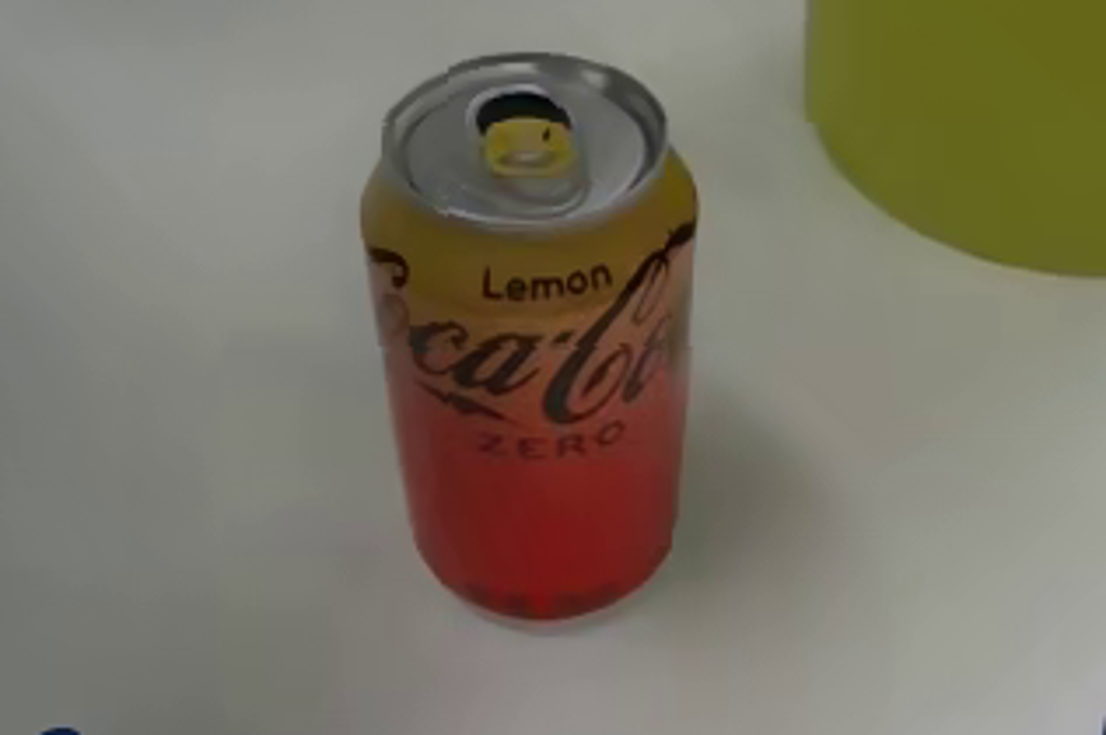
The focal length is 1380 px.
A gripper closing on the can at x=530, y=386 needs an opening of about 6.2 centimeters.
